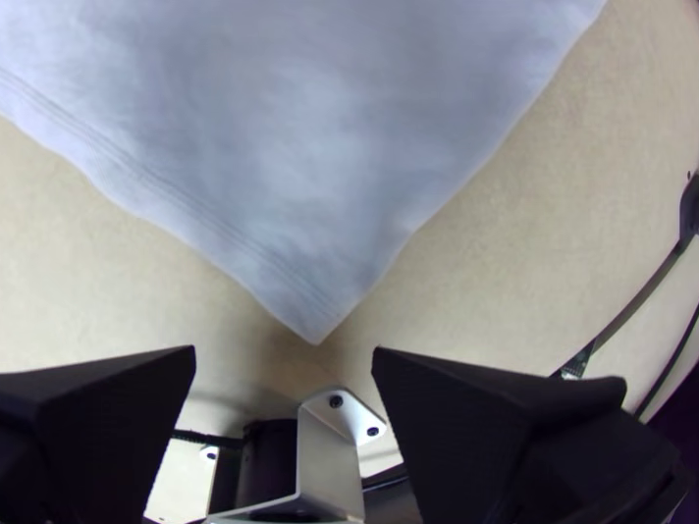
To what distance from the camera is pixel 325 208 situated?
0.12 metres

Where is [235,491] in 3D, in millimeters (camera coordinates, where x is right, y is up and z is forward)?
(-54, -121, 140)

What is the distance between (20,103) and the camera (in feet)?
0.26

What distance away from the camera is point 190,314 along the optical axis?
13.6 cm

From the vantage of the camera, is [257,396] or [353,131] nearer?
[353,131]

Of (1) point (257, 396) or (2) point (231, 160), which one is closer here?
(2) point (231, 160)

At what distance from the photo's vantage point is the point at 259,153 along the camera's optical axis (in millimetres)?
110

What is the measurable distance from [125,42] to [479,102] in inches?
5.17

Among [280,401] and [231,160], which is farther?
[280,401]

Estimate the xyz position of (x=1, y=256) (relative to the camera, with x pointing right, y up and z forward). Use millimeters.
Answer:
(-176, 4, 105)

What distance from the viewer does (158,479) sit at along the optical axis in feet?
0.67

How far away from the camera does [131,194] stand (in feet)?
0.35

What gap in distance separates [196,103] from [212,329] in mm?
96

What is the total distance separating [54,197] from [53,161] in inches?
0.65

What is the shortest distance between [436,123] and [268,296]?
95 mm

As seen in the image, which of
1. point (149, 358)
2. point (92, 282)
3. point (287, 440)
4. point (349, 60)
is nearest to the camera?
point (149, 358)

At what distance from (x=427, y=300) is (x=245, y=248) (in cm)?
8.1

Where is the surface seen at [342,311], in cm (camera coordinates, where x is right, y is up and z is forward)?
(-0.3, -2.1, 14.5)

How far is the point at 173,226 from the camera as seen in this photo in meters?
0.12

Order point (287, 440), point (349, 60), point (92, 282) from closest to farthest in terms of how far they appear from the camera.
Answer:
point (349, 60)
point (92, 282)
point (287, 440)

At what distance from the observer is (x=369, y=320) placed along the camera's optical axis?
0.490 feet

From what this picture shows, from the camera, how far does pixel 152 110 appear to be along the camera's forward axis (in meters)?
0.10

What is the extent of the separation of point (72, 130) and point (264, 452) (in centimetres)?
17.7
